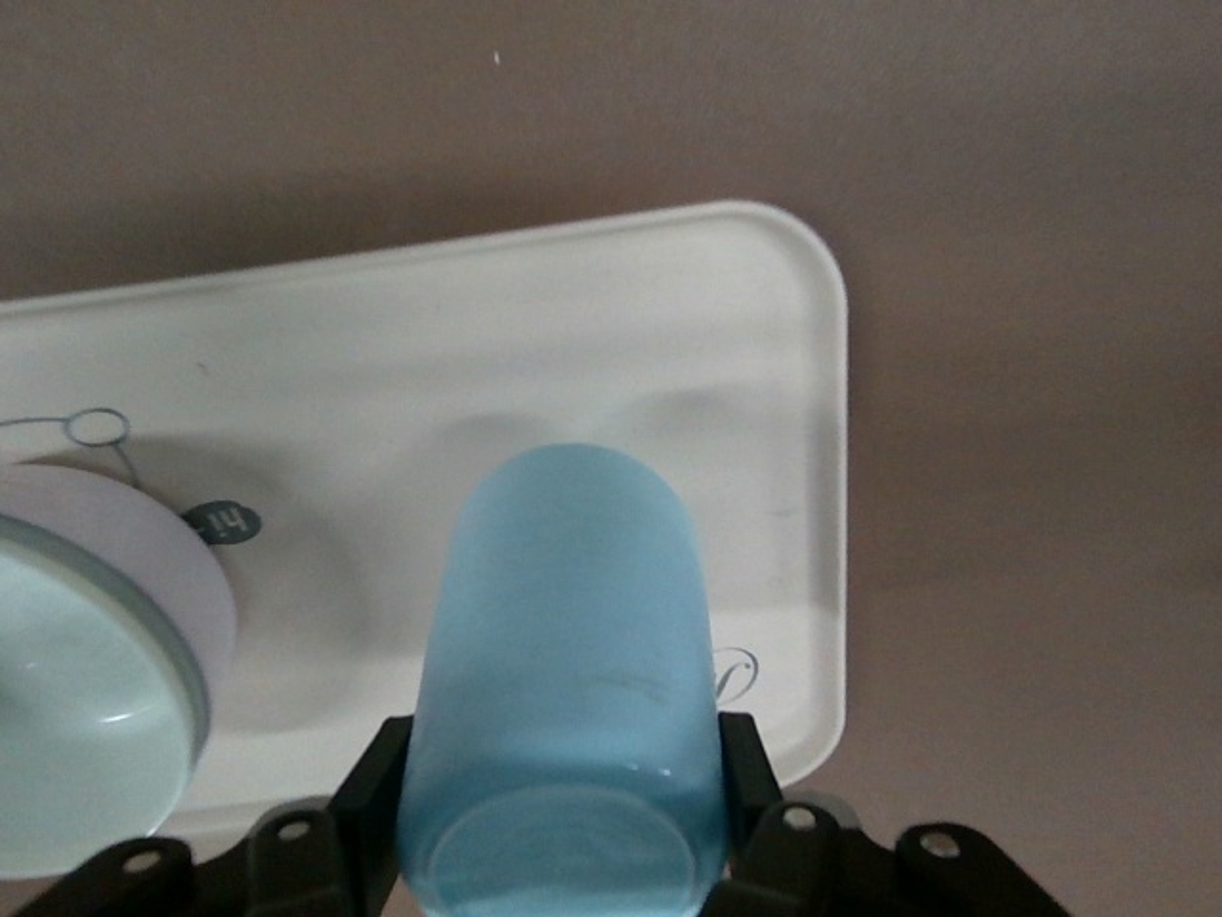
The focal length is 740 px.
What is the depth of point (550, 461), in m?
0.191
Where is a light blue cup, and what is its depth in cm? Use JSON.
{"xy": [562, 782], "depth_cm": 11.8}
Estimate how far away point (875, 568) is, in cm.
26.0
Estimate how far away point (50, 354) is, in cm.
21.1
